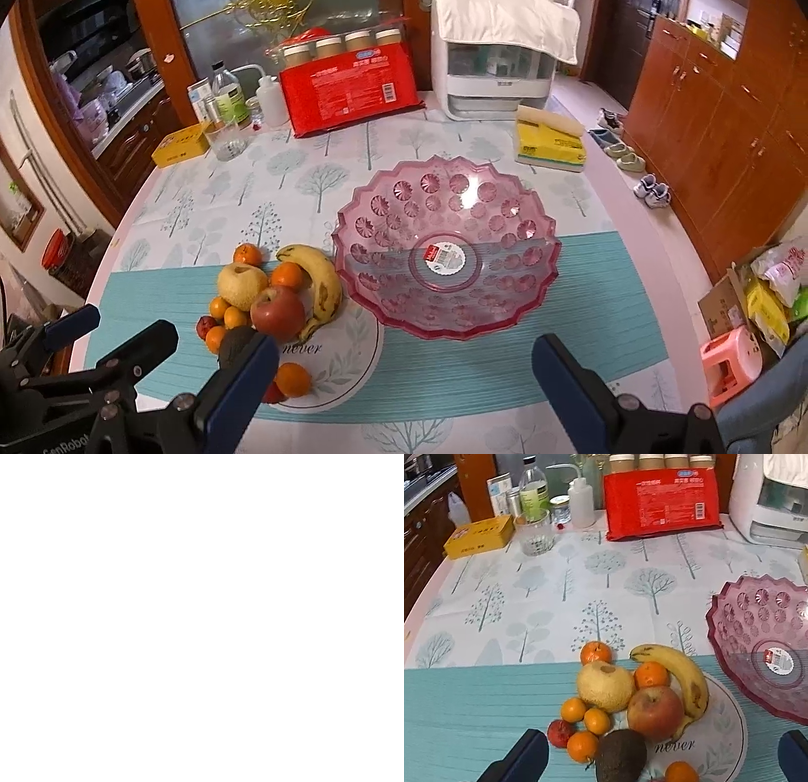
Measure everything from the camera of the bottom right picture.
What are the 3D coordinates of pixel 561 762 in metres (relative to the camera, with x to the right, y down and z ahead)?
(-0.062, 0.177, 0.307)

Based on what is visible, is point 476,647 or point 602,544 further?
point 602,544

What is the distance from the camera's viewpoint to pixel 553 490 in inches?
26.83

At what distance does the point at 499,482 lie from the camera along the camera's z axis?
0.675 meters

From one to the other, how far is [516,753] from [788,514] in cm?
68.6

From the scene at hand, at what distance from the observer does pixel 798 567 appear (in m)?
0.542

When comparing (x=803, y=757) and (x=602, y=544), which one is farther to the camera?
(x=602, y=544)

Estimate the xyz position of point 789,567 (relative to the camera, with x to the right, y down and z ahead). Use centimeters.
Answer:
(42.7, -13.6, 54.1)

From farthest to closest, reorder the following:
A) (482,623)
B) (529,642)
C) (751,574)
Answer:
(751,574) > (482,623) > (529,642)

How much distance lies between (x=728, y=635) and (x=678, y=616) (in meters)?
0.102

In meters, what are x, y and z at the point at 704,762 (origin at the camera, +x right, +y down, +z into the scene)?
(0.117, 0.177, 0.288)

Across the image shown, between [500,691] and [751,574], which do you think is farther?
[751,574]

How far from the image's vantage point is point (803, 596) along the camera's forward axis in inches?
15.48

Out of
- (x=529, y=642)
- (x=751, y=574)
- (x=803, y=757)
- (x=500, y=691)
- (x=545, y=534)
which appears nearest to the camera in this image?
(x=803, y=757)

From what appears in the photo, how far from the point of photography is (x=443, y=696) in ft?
1.266

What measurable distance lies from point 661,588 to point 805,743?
0.443 meters

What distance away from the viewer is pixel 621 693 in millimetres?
311

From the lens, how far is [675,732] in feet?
1.020

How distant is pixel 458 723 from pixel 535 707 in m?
0.132

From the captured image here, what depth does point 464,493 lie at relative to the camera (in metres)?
0.729

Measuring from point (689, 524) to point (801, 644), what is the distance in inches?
14.91

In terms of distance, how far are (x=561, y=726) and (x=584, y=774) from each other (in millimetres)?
66

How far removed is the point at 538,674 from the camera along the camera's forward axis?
0.400 metres
